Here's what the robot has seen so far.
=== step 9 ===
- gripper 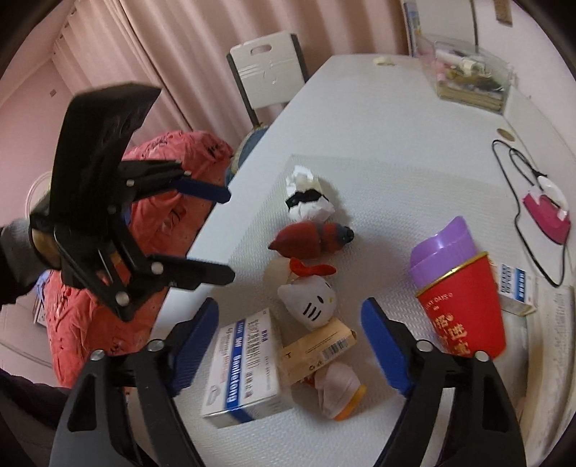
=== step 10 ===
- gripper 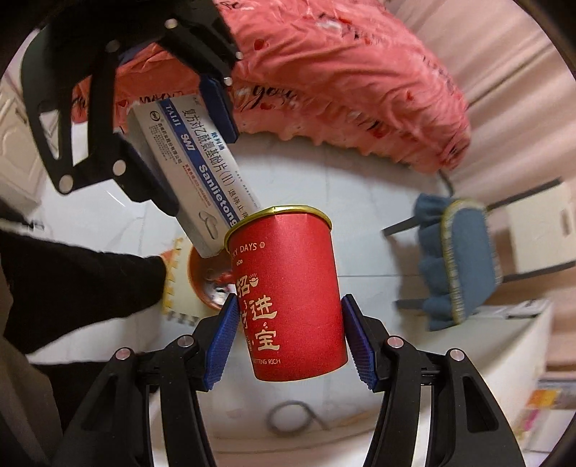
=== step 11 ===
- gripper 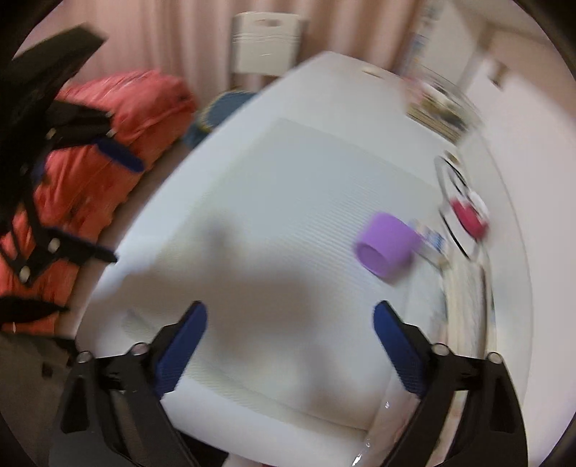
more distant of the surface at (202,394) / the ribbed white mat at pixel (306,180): the ribbed white mat at pixel (306,180)
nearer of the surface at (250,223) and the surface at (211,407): the surface at (211,407)
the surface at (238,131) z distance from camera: 360 mm
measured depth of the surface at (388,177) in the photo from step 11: 352 mm
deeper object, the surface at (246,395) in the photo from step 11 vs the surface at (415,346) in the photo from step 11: the surface at (246,395) in the photo from step 11
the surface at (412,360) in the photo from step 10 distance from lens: 60 mm
